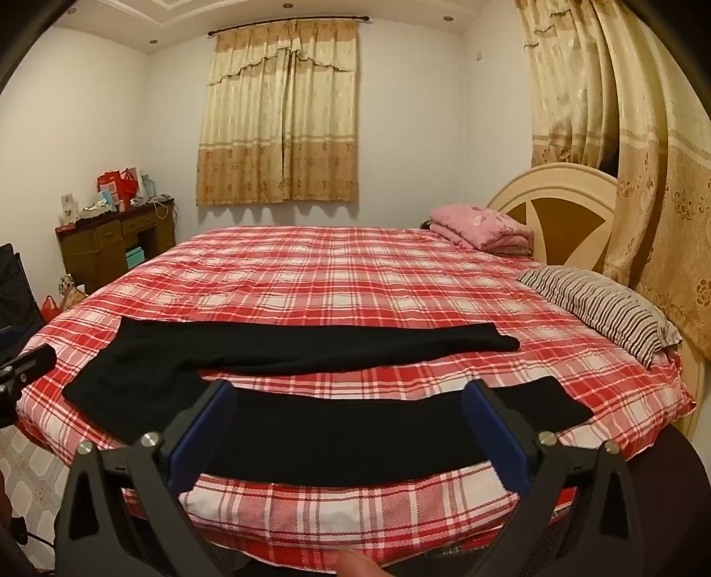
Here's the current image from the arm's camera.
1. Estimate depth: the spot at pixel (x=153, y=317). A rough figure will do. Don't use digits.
fifty-four centimetres
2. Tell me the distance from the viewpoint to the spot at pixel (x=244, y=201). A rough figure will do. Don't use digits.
two hundred twenty-five centimetres
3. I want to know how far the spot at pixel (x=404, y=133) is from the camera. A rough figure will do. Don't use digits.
two hundred six centimetres
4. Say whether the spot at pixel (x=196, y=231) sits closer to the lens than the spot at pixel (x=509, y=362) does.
nope
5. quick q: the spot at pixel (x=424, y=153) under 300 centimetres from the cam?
yep
